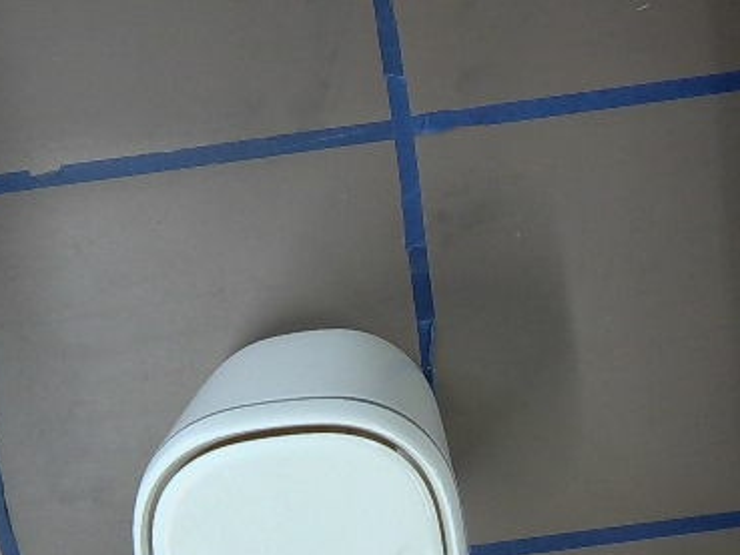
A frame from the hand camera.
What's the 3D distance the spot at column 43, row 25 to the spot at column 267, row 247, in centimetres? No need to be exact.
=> 15 cm
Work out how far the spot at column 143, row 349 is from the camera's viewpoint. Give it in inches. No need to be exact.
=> 19 in
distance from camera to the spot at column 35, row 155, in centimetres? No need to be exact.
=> 46 cm
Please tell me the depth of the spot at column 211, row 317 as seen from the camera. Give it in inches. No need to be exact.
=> 19 in
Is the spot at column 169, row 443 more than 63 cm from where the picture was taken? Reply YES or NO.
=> NO
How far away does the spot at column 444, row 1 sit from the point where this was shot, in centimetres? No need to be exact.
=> 44 cm
